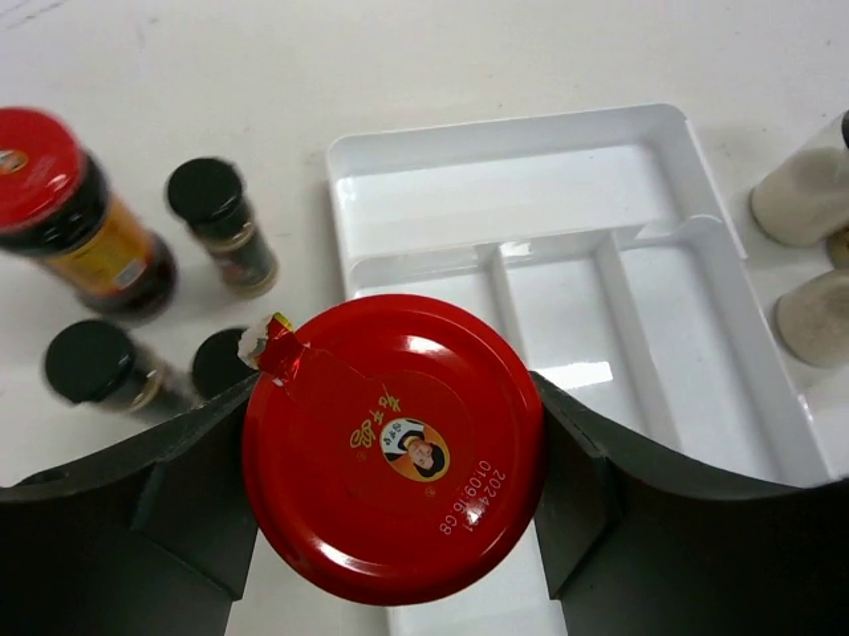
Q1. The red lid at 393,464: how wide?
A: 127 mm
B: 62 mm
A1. B

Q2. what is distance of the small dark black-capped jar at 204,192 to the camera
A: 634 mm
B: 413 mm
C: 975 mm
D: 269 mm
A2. D

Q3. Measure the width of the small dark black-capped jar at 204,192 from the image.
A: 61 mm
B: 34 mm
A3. B

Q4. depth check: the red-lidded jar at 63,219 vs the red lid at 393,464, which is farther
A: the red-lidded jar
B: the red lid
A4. A

